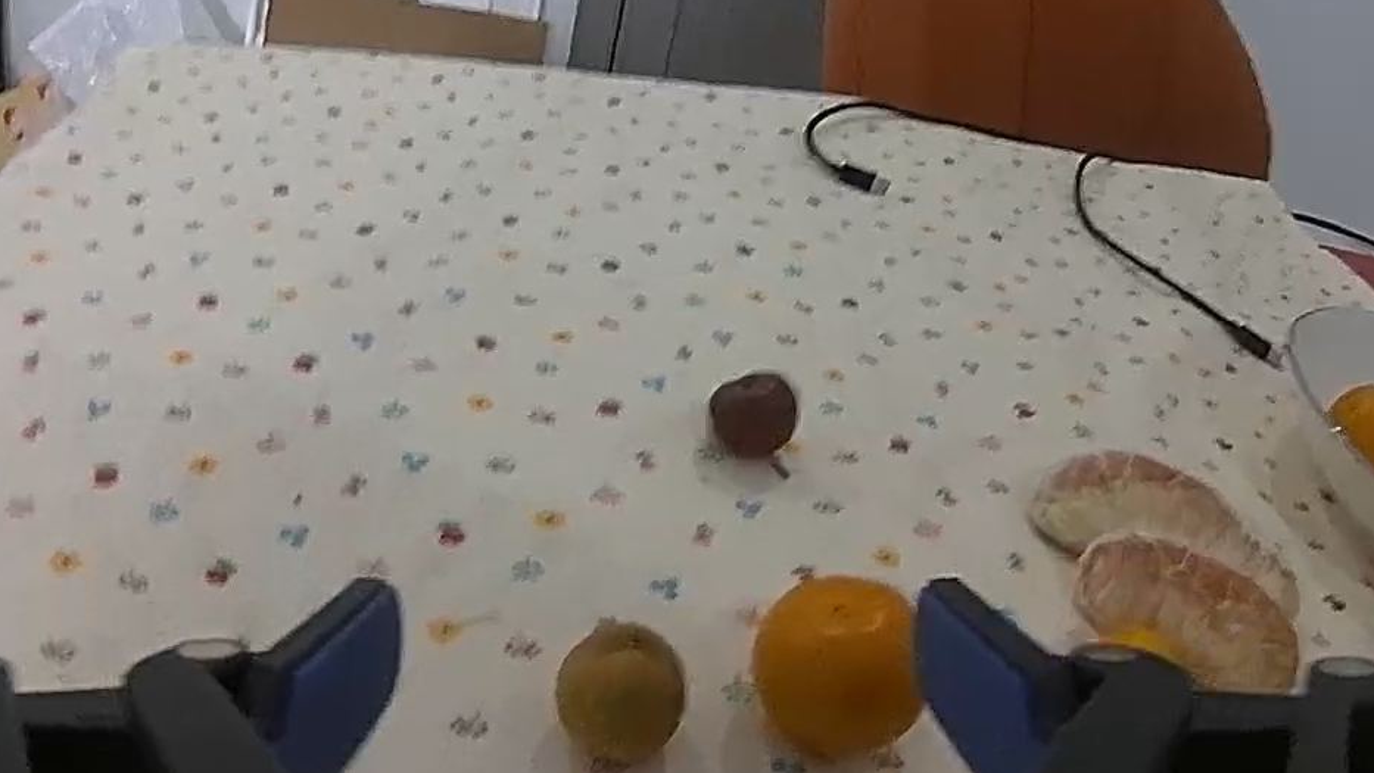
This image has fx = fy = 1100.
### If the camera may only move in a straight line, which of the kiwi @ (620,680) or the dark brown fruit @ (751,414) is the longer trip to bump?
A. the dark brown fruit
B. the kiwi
A. the dark brown fruit

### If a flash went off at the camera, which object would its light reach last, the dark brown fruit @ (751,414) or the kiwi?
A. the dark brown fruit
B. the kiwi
A. the dark brown fruit

